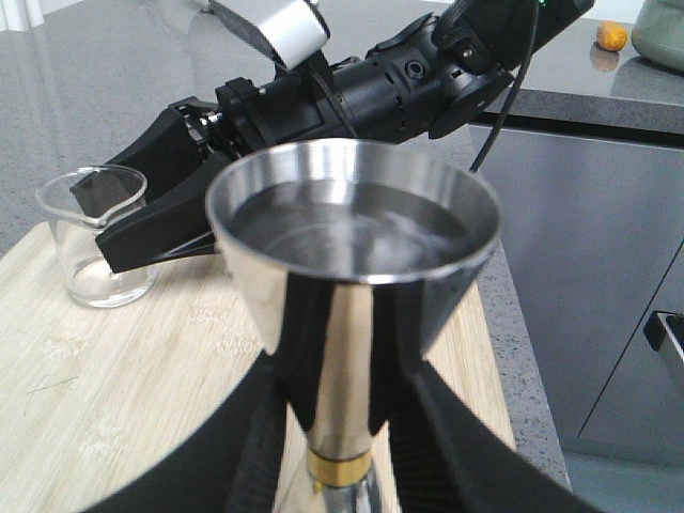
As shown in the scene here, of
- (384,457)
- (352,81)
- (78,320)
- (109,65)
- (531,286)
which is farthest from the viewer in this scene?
(531,286)

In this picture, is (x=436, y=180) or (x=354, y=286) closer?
(x=354, y=286)

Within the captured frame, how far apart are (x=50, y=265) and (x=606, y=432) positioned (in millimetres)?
1189

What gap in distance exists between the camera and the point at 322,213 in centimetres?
11.0

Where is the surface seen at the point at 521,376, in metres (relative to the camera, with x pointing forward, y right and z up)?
(0.286, 0.096, -0.076)

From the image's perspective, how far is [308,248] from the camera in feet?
0.353

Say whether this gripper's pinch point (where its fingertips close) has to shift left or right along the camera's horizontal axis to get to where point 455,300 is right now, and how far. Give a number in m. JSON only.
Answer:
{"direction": "right", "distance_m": 0.018}

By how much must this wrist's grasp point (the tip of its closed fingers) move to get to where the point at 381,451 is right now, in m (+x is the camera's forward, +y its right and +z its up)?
(0.106, 0.016, -0.058)

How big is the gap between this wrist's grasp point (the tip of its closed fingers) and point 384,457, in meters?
0.121

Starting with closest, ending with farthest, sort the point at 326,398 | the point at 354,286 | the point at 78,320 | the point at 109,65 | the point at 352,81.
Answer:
the point at 354,286 → the point at 326,398 → the point at 78,320 → the point at 352,81 → the point at 109,65

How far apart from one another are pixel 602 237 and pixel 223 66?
0.639 meters

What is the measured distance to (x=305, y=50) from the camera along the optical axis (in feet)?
0.815

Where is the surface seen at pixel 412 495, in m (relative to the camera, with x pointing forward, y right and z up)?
(0.094, 0.012, -0.046)

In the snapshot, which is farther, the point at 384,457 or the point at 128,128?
the point at 128,128

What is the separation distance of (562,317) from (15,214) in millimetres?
882

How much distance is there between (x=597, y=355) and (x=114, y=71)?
0.947 metres

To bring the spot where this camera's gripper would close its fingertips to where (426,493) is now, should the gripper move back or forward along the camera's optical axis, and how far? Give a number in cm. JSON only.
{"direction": "back", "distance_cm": 3.3}

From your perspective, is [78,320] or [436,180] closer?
[436,180]

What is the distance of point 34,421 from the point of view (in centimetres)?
22.1

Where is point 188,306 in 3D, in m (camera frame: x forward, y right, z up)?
(0.285, -0.083, -0.038)

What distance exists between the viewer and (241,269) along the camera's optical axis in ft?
0.255

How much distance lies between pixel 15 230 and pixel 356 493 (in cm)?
33.5

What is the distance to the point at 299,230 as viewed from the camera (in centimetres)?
10.8

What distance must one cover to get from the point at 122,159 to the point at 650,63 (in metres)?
0.917

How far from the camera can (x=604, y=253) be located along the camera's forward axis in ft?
2.876

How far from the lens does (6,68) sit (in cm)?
60.9

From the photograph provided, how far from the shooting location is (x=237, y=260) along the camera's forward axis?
0.076 meters
